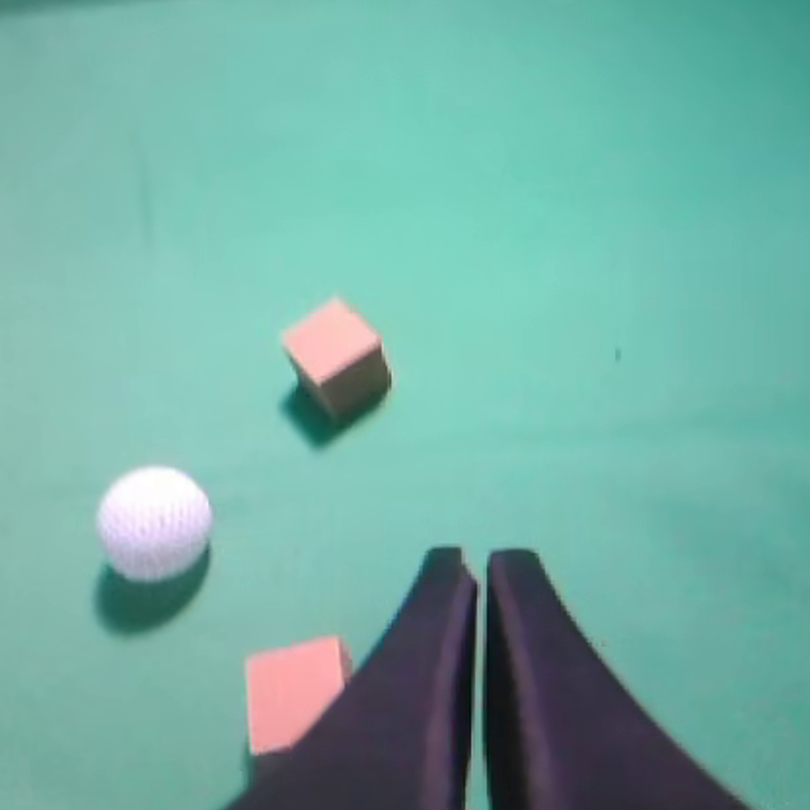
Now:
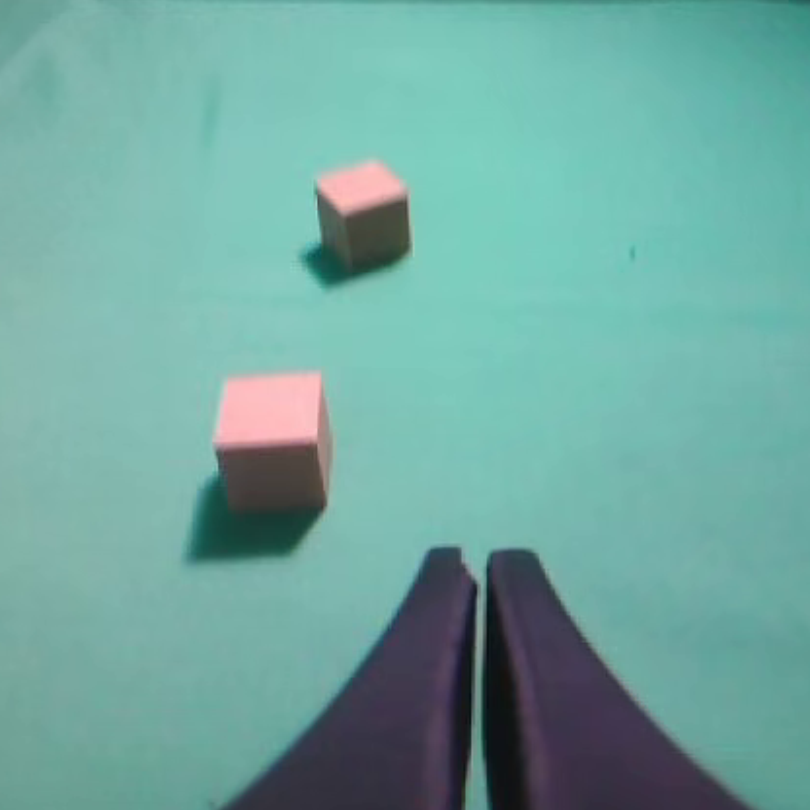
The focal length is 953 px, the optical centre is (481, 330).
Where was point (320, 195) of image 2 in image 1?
[291, 359]
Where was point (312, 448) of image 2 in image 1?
hidden
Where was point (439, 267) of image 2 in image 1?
[421, 400]
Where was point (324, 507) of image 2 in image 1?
hidden
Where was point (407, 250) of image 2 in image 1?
[389, 385]
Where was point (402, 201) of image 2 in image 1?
[375, 349]
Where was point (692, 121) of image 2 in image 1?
[652, 135]
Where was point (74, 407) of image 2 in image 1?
[104, 652]
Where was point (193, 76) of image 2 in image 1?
[118, 143]
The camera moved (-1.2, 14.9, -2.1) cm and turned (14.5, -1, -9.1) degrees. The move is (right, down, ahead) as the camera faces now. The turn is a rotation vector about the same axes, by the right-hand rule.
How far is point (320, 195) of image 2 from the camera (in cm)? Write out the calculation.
Same point in image 1: (291, 359)
Lens distortion: small
Corrected for the turn = (291, 359) rotated by (-14.5, 1, 9.1) degrees = (280, 575)
Disparity in y = 575 - 195 = 380 px
Pixels from centre = 575 - 330 = 245 px
Depth = (focal length · move down - pixels from centre · move ahead) / disparity = (953 · 14.9 - 245 · (-2.1)) / 380 = (14199.7 - (-514.5)) / 380 = 14714.2 / 380 = 38.7 cm
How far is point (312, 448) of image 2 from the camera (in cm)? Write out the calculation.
Same point in image 1: hidden, so can't triangulate
Depth ≈ 26.8 cm
